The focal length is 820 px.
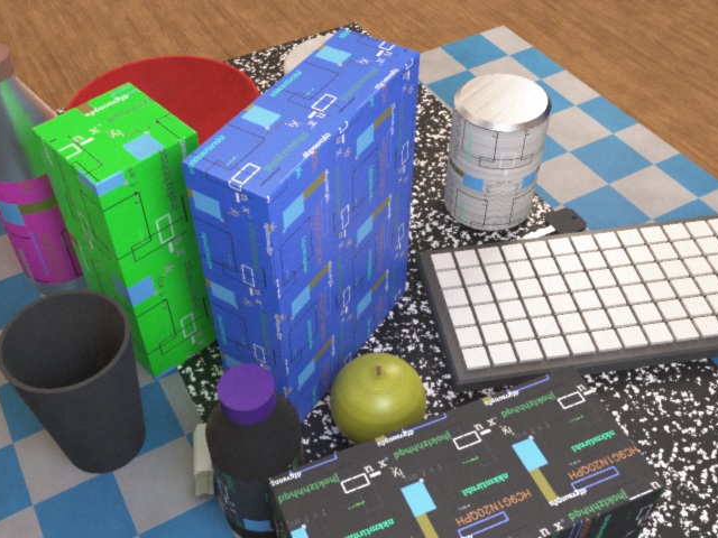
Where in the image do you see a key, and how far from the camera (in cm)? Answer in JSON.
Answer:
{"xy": [561, 223], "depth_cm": 69.0}

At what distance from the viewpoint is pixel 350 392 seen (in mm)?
512

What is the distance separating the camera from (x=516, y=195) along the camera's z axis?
658 mm

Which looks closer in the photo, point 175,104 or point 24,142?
point 24,142

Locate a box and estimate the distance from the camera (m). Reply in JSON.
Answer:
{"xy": [132, 219], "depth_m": 0.480}

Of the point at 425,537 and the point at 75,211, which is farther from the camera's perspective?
the point at 75,211

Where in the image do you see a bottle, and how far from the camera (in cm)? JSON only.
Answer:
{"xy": [251, 446], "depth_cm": 43.0}

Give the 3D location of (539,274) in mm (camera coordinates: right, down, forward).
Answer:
(137, 4, 631)

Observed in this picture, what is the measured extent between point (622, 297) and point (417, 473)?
25.2cm

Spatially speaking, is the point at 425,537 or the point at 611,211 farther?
the point at 611,211

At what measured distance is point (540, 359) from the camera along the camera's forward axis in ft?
1.894

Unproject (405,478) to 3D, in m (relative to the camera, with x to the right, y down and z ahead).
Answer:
(0.025, 0.113, 0.443)

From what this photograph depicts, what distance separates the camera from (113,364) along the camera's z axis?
1.505 ft

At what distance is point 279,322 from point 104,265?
134 millimetres

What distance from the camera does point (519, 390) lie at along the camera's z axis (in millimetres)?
482

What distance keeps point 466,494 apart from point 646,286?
26.8cm

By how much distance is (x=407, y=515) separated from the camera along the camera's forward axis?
42.8 centimetres

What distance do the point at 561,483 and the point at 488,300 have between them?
0.194 m

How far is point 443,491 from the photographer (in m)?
0.438

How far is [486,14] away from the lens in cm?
251.1
